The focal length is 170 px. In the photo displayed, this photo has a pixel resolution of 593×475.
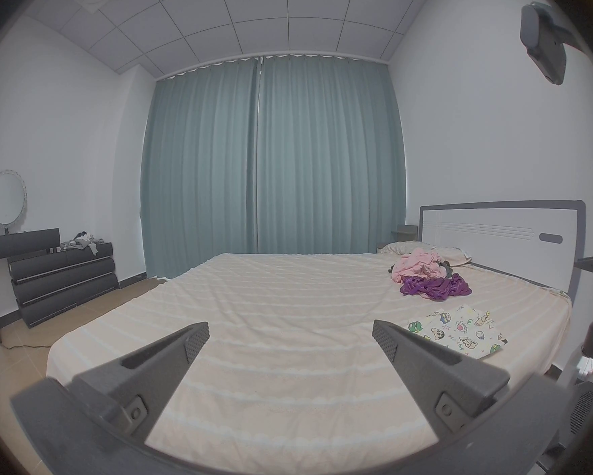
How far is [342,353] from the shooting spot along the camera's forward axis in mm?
361

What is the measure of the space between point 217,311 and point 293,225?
1381mm

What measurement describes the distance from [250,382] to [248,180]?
1.80 m

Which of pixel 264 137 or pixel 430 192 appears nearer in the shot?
pixel 430 192

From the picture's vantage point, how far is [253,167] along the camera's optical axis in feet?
5.80

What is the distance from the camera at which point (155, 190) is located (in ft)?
5.76

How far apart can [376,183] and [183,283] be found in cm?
198.8

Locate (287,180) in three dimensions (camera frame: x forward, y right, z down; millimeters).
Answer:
(1794, -92, -602)

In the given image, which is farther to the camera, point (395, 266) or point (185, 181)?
point (185, 181)

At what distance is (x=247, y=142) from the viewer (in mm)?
1735

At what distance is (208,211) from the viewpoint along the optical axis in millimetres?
1809

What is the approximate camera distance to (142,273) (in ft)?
5.93

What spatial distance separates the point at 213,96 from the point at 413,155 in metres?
2.45

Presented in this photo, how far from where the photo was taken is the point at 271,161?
1766 mm

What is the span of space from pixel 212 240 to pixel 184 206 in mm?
529

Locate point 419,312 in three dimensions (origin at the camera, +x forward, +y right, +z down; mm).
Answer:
(504, 431, 257)

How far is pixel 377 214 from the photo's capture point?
186.8 centimetres

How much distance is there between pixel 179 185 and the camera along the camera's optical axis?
5.782 feet

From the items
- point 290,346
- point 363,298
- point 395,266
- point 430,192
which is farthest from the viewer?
point 430,192

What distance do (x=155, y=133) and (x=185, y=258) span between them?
1.72 metres

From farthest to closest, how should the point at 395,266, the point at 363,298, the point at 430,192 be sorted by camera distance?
1. the point at 430,192
2. the point at 395,266
3. the point at 363,298

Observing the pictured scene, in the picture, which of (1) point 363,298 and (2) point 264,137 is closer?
(1) point 363,298

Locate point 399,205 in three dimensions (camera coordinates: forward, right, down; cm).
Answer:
(187.7, 120.8, -37.6)
